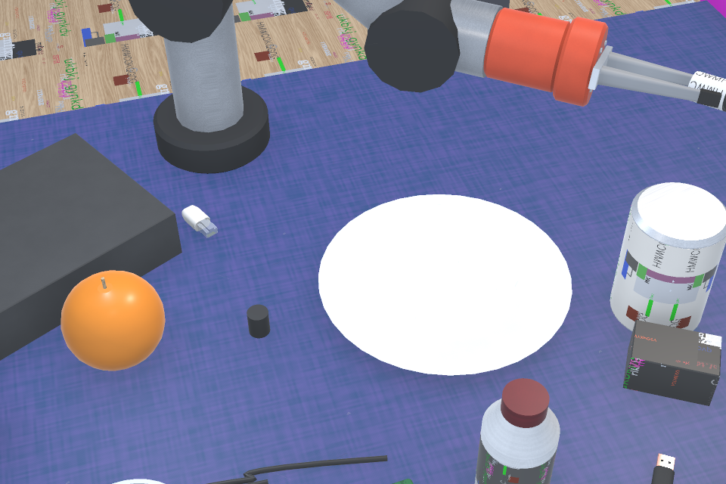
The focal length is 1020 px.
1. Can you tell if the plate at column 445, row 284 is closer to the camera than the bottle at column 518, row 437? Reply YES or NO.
NO
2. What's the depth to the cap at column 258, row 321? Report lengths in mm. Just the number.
813
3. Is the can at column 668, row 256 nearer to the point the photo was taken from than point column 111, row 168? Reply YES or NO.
YES
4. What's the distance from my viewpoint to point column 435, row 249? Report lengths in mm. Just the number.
896
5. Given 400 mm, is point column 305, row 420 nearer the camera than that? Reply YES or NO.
NO
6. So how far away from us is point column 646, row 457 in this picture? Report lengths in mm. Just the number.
742
